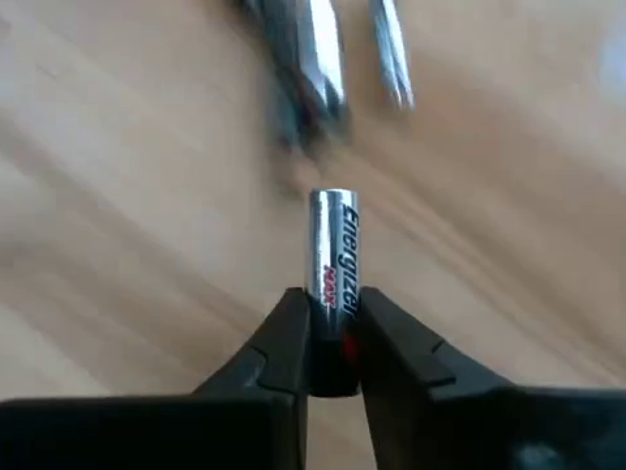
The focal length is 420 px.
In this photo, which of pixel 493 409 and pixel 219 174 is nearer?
pixel 493 409

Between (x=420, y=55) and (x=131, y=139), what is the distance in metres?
0.120

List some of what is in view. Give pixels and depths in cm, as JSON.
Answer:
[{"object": "silver Energizer battery", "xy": [333, 255], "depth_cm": 9.7}]

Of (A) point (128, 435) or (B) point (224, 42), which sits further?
(B) point (224, 42)

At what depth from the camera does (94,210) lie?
16.5 cm

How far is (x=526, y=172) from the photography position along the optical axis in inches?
6.49

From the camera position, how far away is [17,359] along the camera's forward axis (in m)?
0.160

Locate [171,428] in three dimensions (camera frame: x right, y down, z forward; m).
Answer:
(-0.012, 0.016, 0.035)

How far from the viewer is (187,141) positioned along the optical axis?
6.56 inches

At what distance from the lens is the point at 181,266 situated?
163 mm

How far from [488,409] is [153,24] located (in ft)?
0.603

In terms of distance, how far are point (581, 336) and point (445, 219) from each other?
0.214 feet

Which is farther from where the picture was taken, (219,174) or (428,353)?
(219,174)

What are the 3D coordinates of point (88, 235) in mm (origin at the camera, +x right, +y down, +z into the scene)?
(-90, 0, 164)

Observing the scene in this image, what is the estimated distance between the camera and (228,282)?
16.2 cm

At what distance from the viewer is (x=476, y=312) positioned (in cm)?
16.1

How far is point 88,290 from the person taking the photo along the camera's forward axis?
0.162 meters

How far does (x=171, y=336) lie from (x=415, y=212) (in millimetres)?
105
